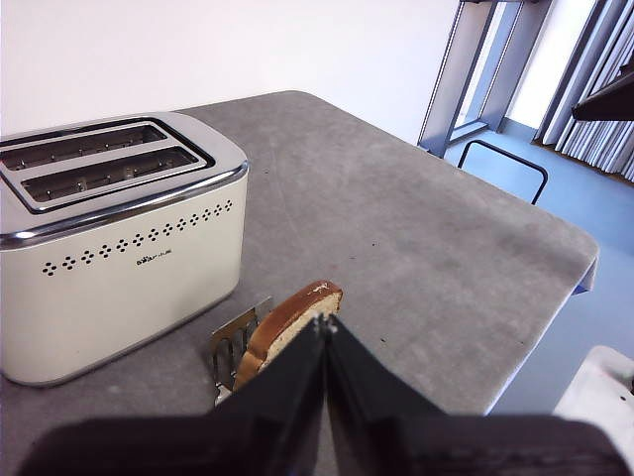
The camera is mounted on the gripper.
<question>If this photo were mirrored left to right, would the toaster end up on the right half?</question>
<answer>yes</answer>
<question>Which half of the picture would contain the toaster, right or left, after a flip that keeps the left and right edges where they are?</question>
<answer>left</answer>
